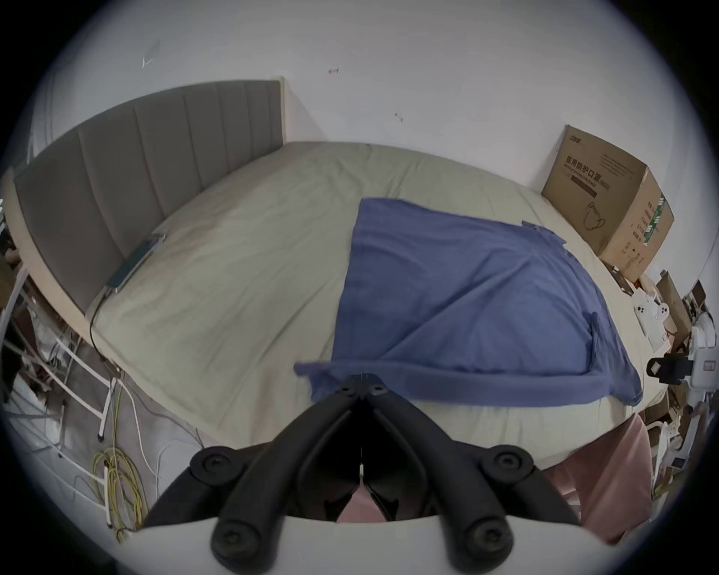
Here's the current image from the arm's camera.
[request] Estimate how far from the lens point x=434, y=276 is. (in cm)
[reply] 29.6
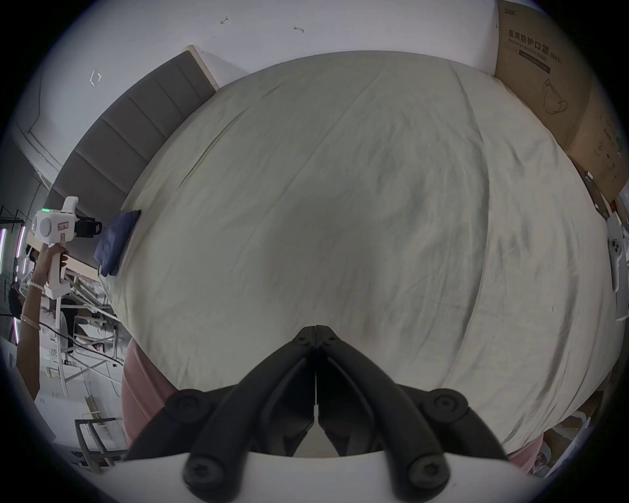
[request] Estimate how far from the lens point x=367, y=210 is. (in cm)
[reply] 17.4
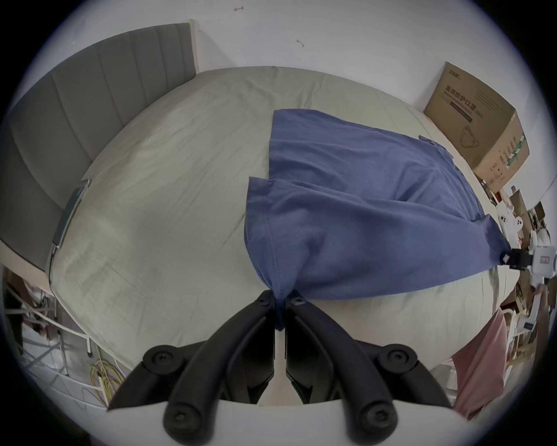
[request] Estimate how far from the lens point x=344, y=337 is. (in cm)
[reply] 5.7
